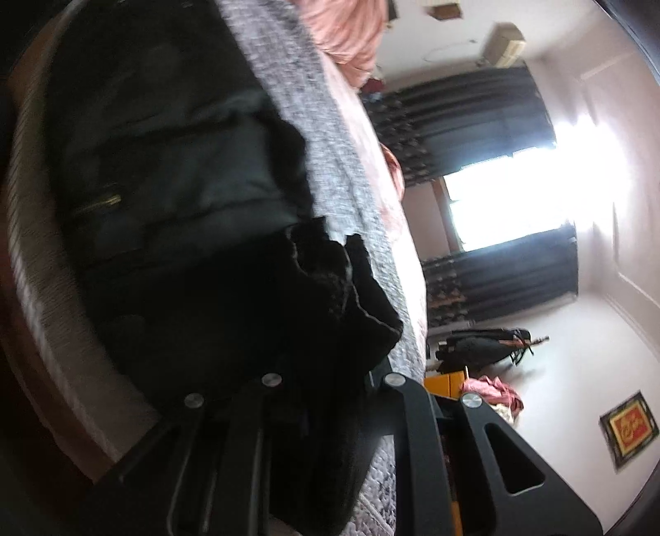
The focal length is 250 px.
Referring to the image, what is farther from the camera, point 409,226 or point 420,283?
point 409,226

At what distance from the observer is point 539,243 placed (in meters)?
2.625

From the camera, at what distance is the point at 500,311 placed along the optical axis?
122.55 inches

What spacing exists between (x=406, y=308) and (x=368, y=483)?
1.686ft

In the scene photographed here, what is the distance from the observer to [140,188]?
0.104 meters

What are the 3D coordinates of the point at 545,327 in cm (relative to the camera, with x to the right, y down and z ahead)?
(298.2, 79.7, 252.5)

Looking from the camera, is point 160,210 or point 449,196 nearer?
point 160,210

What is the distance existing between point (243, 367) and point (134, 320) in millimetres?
73

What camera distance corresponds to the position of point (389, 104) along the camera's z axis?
2.674 metres

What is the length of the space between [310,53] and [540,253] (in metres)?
3.716

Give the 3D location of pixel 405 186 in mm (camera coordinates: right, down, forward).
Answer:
(933, -1055, 2988)

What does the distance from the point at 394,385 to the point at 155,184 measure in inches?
5.99

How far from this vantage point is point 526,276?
2.837 meters

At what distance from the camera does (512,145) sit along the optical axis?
2346 millimetres

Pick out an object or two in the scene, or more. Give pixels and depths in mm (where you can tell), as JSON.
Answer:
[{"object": "pants", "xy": [330, 297]}, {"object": "garment", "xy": [164, 144], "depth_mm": 117}, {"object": "bright window", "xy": [515, 173]}]

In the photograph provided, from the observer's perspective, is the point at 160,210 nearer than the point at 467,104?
Yes

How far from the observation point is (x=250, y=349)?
151 millimetres

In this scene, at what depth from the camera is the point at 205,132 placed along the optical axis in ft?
0.472
